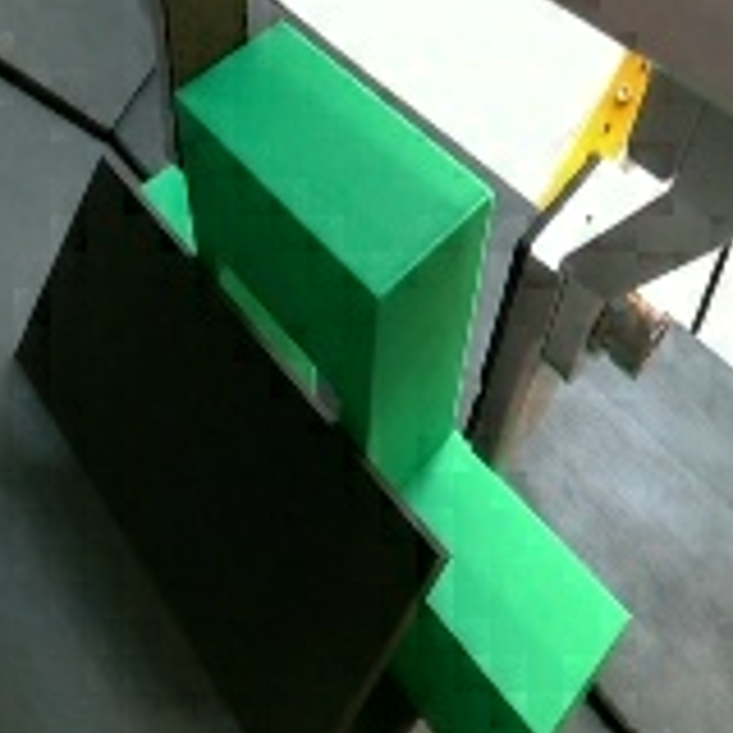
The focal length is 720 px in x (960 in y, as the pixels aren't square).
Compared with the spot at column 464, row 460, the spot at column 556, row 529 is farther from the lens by 20 cm.
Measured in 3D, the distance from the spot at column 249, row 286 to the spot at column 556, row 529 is 27 cm.
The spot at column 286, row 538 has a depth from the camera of 15 cm.
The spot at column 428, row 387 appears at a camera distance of 15 cm.
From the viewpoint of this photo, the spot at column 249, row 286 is 15 cm away.
